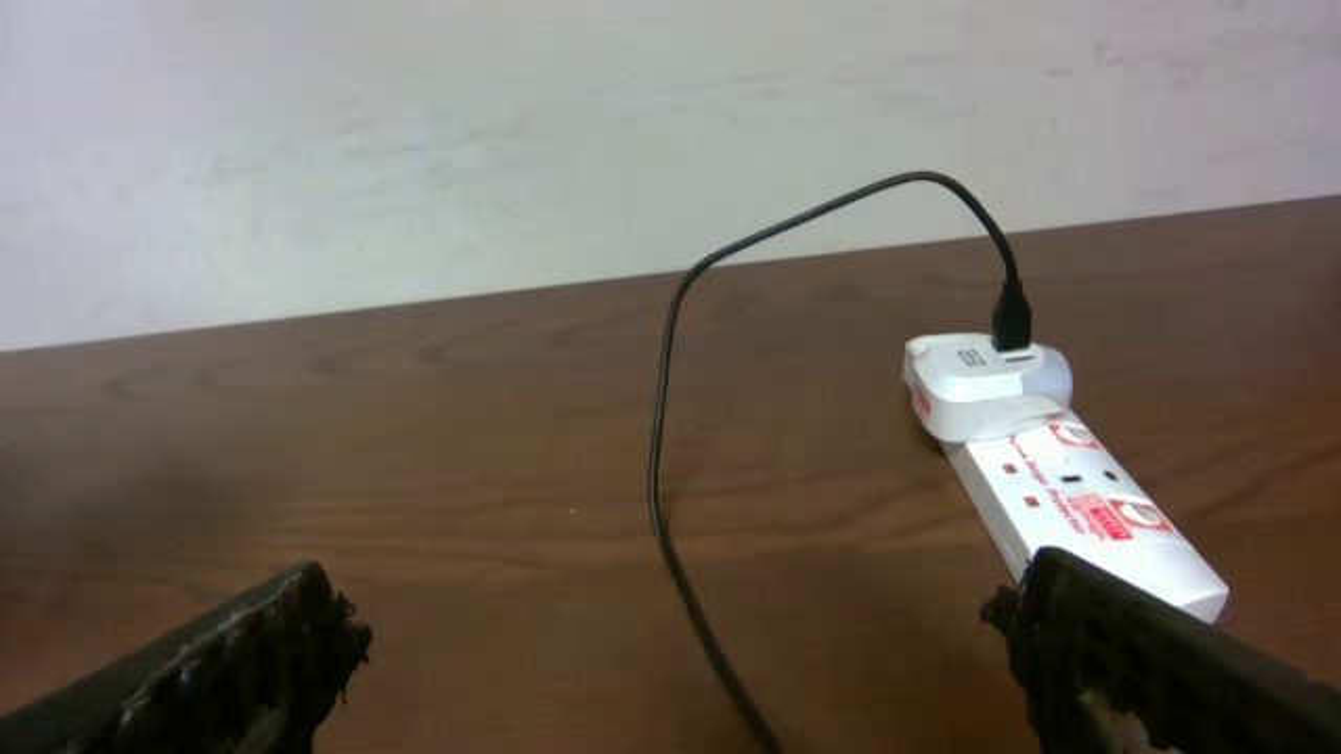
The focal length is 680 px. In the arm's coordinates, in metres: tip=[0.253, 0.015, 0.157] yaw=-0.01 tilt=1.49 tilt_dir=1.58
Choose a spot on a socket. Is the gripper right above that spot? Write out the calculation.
Socket: at (1080, 499)
Going straight down, the gripper lands: below the picture
Gap right in the picture ≈ 0.157 m
Gap up in the picture ≈ 0.164 m
Picture right, in the arm's axes = (cos(yaw), sin(yaw)) = (cos(-0.01), sin(-0.01)) = (1.000, -0.010)
Picture up, in the arm's axes = (-sin(yaw), cos(yaw)) = (0.010, 1.000)
Move = gap right * picture right + gap up * picture up = 0.157 * (1.000, -0.010) + 0.164 * (0.010, 1.000) = (0.159, 0.162) m
New position = tip + move = (0.253, 0.015) + (0.159, 0.162) = (0.412, 0.177) m
Length of the move = sqrt(0.159^2 + 0.162^2) = 0.227 m
Lined up (within 0.02 m)? 0.227 >= 0.02, so no
